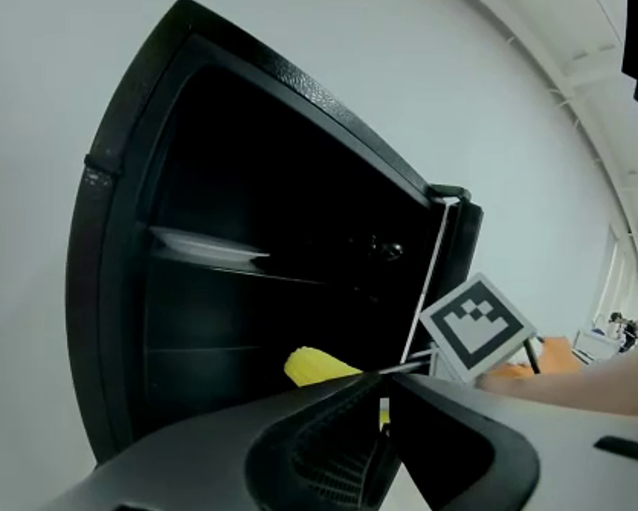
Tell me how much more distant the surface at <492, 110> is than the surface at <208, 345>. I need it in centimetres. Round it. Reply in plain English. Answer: That's about 52 cm.
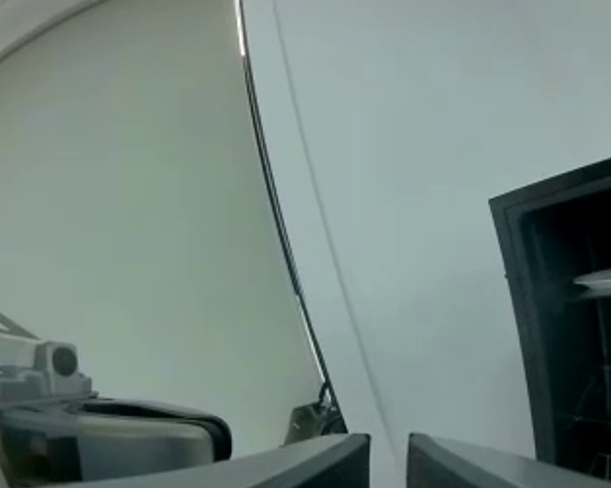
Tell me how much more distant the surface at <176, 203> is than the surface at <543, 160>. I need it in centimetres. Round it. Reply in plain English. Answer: That's about 31 cm.
